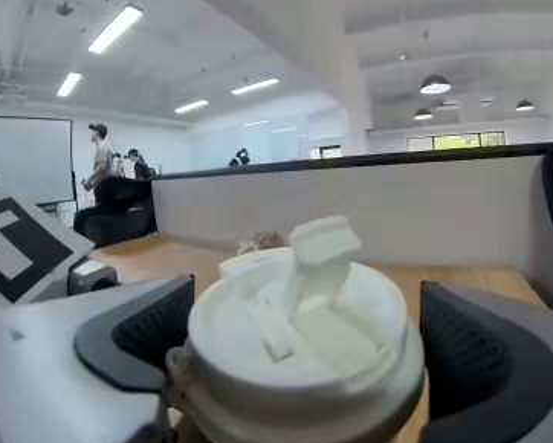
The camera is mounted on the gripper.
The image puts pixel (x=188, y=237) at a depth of 3.0 ft.
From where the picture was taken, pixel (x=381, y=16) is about 9.2 ft away.
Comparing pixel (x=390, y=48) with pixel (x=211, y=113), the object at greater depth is pixel (x=211, y=113).
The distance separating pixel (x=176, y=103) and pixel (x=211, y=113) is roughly 4.4 ft.
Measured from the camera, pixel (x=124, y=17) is 5.7 ft away.
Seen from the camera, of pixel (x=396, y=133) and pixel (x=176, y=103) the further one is pixel (x=176, y=103).
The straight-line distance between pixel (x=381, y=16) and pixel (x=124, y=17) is 13.1 ft.
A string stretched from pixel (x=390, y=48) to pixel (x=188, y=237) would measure 17.6 ft.
